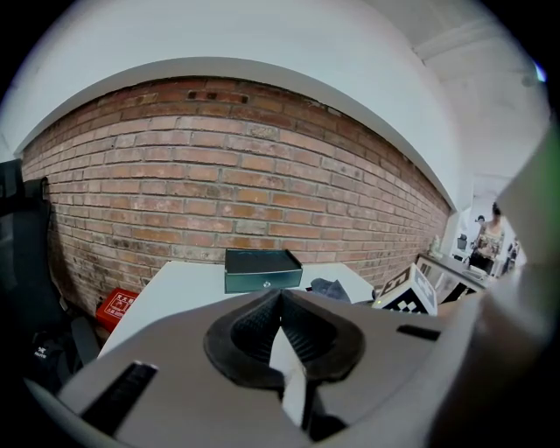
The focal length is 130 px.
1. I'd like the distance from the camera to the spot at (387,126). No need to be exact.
about 16 inches
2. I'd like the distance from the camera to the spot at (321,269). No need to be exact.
about 22 inches
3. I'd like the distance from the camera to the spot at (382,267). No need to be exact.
about 31 inches
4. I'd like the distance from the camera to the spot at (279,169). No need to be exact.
about 18 inches
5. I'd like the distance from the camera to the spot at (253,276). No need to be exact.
about 14 inches
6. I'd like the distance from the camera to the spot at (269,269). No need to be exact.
about 16 inches
